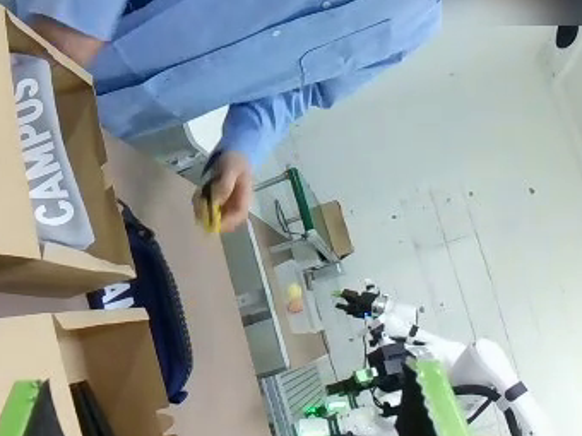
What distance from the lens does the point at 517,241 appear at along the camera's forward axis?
3.504m

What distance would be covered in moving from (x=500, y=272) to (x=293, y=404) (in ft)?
5.904

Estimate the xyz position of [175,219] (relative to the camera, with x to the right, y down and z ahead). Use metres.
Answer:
(-0.197, 0.003, 1.051)

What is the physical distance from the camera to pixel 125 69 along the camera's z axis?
0.789 meters

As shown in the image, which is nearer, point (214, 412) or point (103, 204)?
point (103, 204)

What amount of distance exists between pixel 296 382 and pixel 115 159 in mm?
1625

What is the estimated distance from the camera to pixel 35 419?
112mm

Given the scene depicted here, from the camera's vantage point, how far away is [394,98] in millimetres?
3798

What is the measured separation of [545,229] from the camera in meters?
3.489

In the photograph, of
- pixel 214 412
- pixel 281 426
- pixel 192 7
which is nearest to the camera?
pixel 192 7

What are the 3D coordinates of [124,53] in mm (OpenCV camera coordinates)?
(-214, -215, 769)

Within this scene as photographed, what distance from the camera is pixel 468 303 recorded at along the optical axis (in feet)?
11.431

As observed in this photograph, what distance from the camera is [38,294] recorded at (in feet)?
1.843

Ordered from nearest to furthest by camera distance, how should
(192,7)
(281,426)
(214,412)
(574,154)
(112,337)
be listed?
(112,337) < (192,7) < (214,412) < (281,426) < (574,154)

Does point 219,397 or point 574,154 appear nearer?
point 219,397

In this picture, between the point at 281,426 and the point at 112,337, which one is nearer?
the point at 112,337

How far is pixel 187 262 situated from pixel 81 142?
1.444 ft

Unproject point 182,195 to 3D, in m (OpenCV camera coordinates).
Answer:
(-0.201, -0.041, 1.141)

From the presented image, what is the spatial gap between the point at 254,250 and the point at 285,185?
576mm

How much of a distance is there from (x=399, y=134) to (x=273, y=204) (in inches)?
56.02

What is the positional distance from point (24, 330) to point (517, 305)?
3.408 m

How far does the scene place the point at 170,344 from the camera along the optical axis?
72.0 centimetres

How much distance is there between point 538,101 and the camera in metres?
3.656
